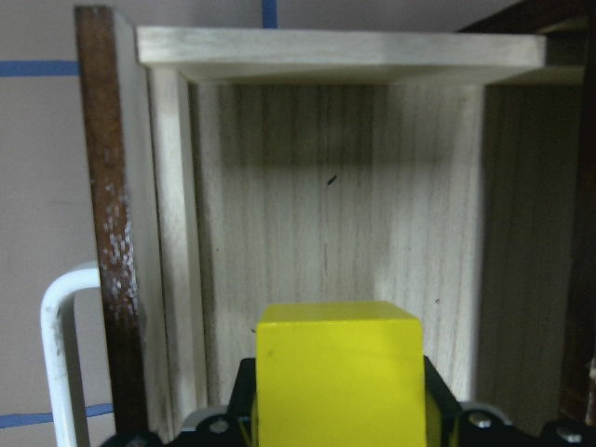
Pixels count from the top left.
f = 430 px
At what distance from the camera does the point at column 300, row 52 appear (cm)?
13.1
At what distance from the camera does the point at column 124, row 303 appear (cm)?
11.9
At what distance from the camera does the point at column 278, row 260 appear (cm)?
19.6
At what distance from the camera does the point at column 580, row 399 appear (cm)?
13.0
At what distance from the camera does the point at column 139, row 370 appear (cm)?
12.3
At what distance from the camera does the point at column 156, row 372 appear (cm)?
13.9
